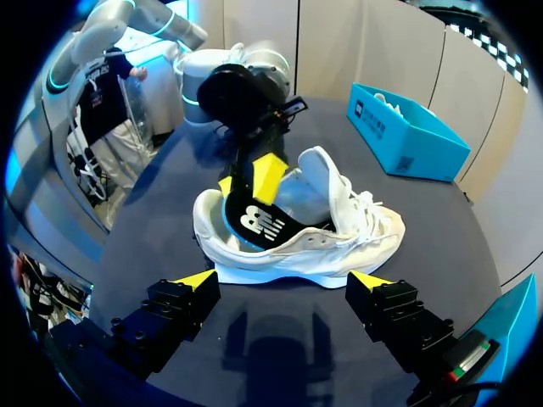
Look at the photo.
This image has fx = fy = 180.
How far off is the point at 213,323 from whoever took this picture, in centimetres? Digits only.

18.4

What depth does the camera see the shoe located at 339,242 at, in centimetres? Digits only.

16.1

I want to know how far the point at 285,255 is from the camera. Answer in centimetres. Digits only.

15.8

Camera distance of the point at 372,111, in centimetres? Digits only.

40.7

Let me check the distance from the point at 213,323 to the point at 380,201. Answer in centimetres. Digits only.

35.8

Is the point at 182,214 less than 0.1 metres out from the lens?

No.

